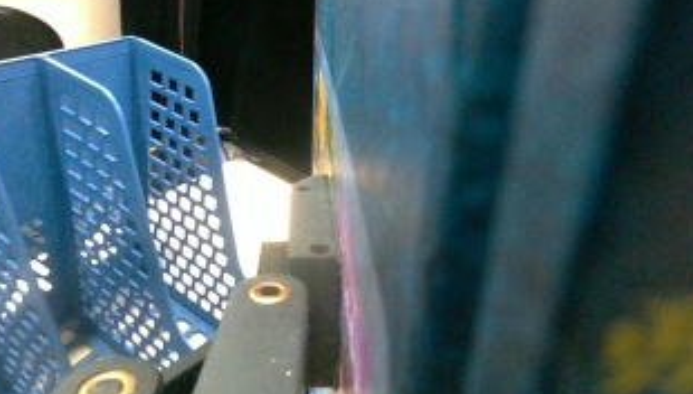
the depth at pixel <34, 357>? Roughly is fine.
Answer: I'd estimate 13 inches.
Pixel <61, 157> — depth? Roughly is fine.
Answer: 14 inches, roughly.
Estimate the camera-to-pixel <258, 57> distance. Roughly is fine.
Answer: It's roughly 64 inches from the lens.
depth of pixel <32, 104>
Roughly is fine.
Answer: It's roughly 13 inches from the lens.
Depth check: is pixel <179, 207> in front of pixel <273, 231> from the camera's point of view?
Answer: Yes.
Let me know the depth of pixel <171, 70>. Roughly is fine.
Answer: It's roughly 15 inches from the lens.
